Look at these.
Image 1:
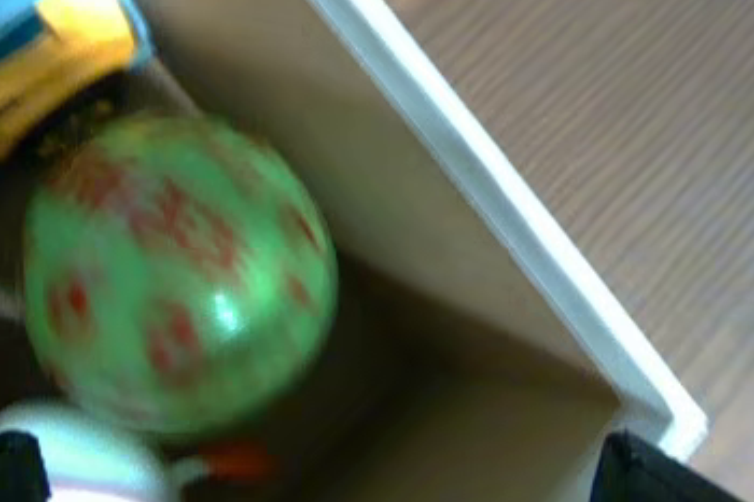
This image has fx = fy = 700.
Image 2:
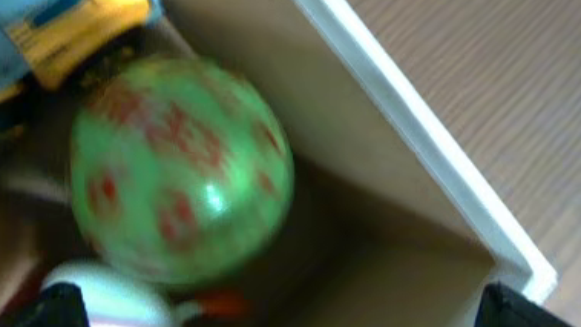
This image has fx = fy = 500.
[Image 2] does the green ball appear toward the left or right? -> left
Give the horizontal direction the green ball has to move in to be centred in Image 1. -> right
